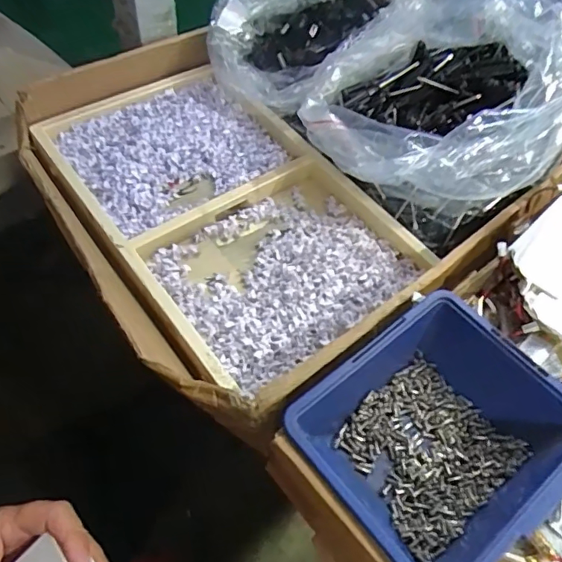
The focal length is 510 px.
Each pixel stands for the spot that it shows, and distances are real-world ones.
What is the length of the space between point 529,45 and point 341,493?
35.3cm

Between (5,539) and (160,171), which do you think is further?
(160,171)

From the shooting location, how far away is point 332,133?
0.399m

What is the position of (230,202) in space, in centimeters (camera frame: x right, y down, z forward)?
(-4.1, -6.5, 42.1)

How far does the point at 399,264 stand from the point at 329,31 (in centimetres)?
27.4

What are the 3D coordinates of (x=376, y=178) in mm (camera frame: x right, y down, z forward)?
(71, -76, 382)

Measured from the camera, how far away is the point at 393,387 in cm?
34.5

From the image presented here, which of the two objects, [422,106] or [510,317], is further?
[422,106]

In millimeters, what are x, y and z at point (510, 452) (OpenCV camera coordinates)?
(142, 106, 316)

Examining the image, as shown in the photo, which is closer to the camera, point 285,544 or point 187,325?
point 187,325

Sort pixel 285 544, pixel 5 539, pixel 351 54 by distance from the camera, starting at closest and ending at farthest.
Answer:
pixel 5 539 → pixel 351 54 → pixel 285 544

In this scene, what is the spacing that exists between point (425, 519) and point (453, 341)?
115mm

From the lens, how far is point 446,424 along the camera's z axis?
33.6cm

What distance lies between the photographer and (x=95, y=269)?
0.372m

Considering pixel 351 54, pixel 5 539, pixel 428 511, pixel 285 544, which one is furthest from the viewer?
pixel 285 544

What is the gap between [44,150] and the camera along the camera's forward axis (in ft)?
1.453

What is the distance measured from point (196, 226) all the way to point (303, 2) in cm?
28.3

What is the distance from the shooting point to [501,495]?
0.299 m

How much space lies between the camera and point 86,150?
44.9cm

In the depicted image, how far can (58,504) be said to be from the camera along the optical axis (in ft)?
1.095

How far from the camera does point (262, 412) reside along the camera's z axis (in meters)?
0.300

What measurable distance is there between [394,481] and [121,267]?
0.239 metres

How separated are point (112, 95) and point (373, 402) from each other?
36.2cm
